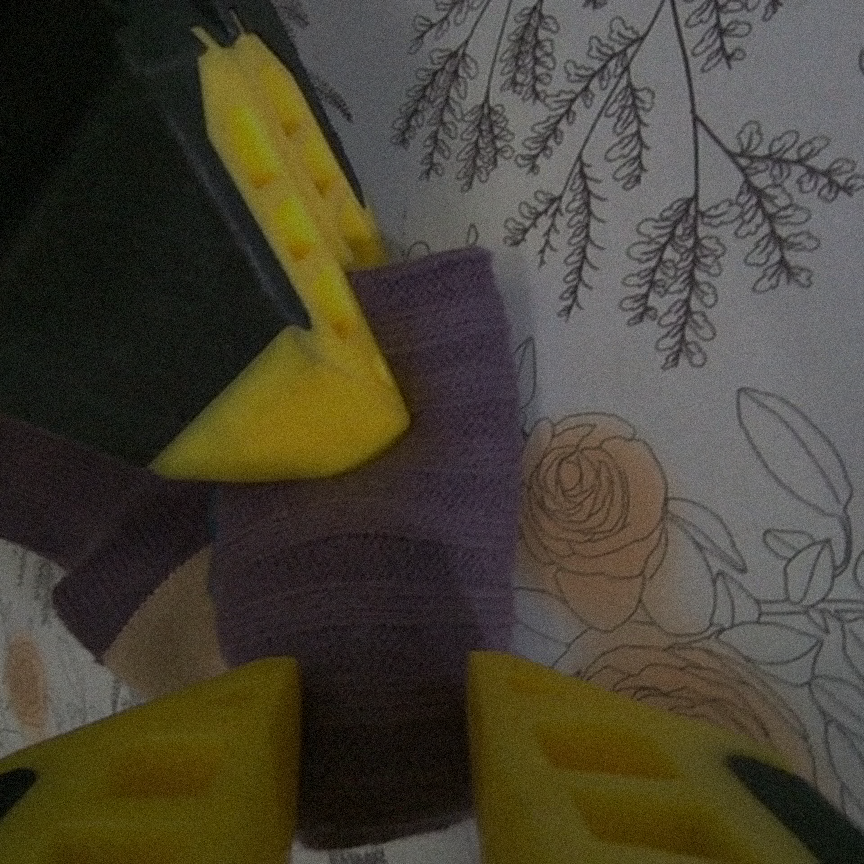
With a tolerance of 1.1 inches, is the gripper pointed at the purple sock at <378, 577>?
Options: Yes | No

Yes

